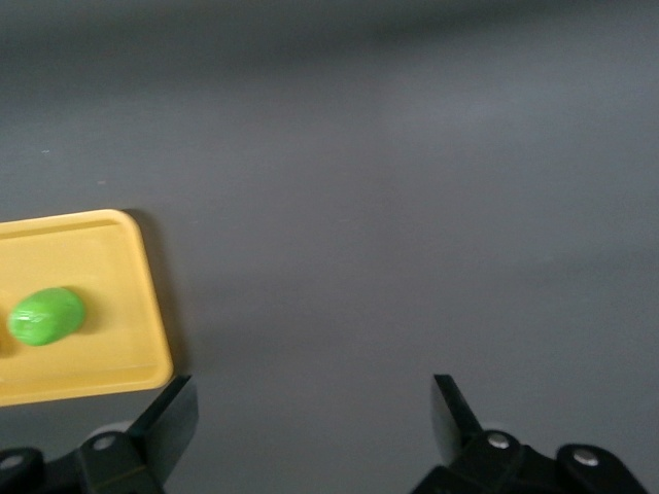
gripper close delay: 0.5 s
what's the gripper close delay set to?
0.5 s

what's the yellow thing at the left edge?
It's a shallow plastic tray with rounded corners.

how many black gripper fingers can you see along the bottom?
Two

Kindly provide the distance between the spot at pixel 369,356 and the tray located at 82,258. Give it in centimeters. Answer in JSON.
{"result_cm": 43.3}

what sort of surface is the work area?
a plain, smooth grey surface

